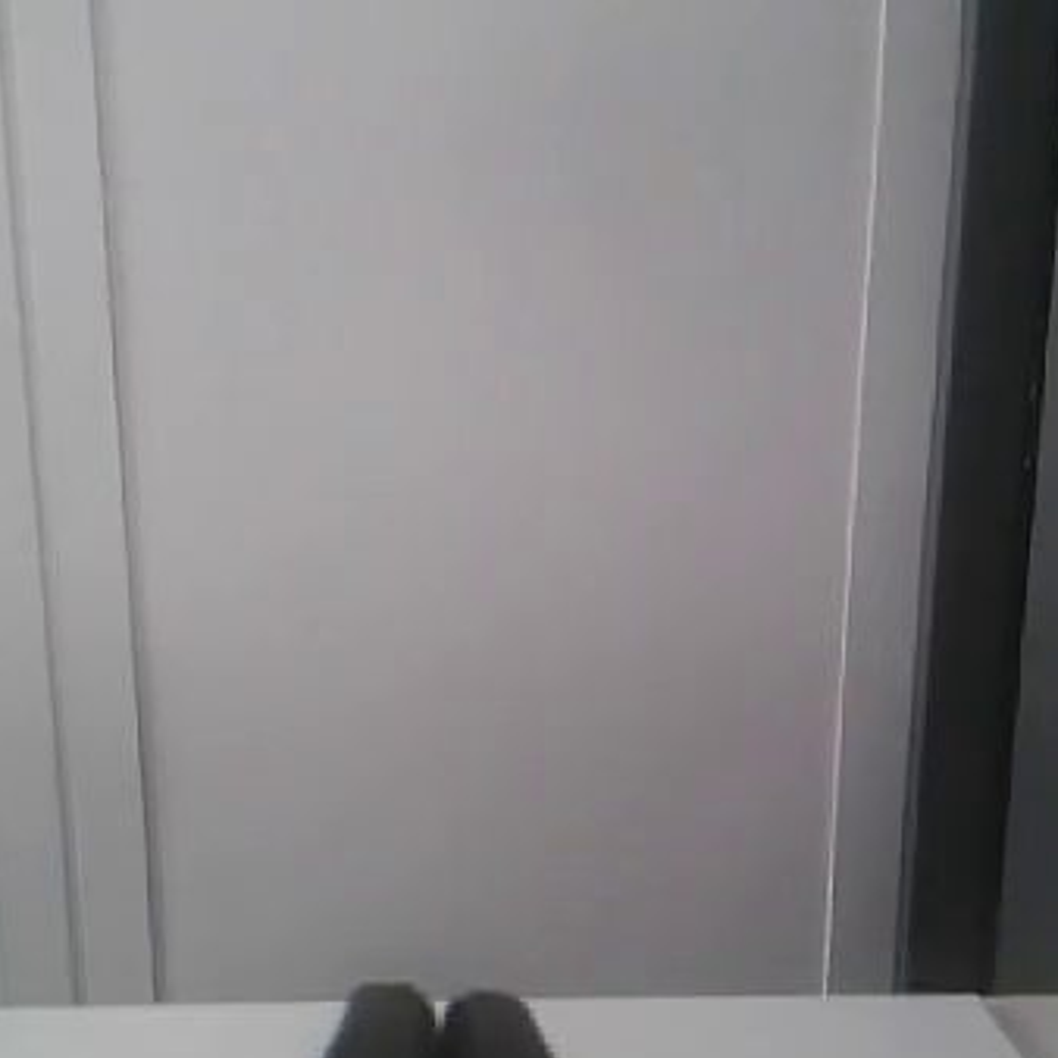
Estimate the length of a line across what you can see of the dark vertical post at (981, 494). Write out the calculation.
Physical size ~ 5.9 cm
Opposite edges: (937, 491), (1034, 498)
Size in the image = sqrt((1034 - 937)**2 + (498 - 491)**2) = 97 px
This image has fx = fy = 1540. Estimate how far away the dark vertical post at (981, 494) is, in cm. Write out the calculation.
Distance from the camera = focal length * physical size / size in the image = 1540 * 5.9 / 97 = 93.7 cm
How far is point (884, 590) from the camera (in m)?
0.992
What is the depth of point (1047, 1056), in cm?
71.6
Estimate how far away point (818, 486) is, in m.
0.978
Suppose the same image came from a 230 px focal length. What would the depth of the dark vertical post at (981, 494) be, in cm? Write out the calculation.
Distance from the camera = focal length * physical size / size in the image = 230 * 5.9 / 97 = 14.0 cm
